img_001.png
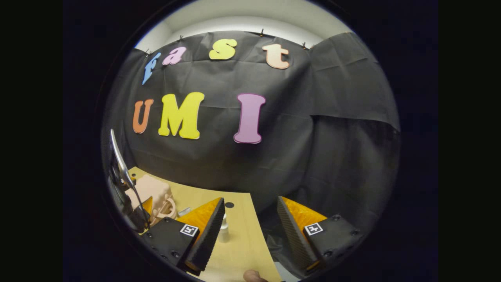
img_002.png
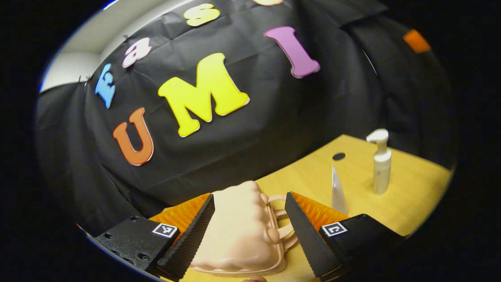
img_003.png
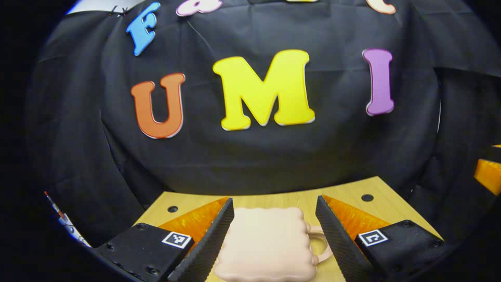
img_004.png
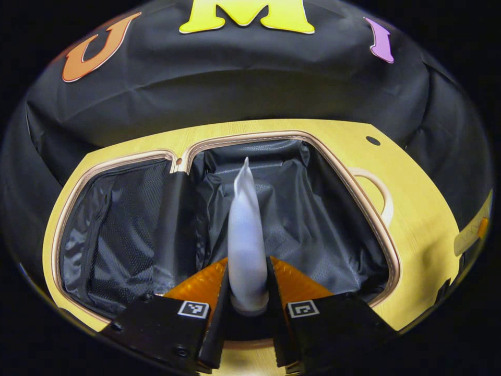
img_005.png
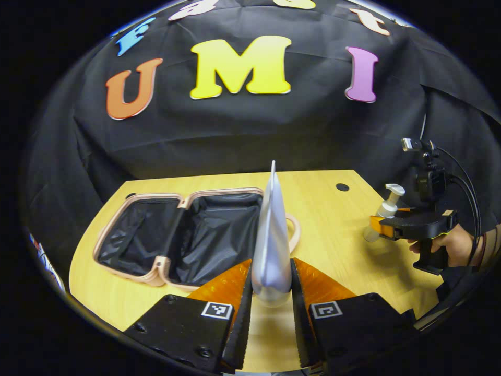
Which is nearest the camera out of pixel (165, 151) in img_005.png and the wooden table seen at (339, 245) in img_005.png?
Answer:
wooden table seen at (339, 245) in img_005.png
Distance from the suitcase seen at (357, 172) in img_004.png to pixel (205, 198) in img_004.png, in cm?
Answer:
31.0
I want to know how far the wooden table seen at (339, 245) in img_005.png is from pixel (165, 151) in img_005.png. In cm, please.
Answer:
69.2
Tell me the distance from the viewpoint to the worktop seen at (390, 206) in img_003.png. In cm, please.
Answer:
41.1
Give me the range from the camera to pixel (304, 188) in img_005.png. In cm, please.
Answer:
55.9
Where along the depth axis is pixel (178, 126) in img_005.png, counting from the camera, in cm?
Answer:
52.8
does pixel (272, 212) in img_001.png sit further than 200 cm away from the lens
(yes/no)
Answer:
No
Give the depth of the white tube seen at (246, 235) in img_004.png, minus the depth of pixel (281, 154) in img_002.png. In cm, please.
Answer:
-46.0
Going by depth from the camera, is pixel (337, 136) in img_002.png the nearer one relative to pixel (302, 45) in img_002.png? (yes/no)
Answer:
No
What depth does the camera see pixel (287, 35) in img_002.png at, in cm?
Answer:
46.0
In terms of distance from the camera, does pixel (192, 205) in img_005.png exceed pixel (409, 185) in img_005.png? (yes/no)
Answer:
No
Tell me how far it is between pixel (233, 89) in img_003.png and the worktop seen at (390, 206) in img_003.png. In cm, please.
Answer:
77.3
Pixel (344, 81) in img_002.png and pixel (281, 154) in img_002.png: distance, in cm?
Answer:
50.3
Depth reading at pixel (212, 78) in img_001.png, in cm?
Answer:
67.3
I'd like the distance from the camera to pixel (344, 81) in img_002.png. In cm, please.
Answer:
50.5
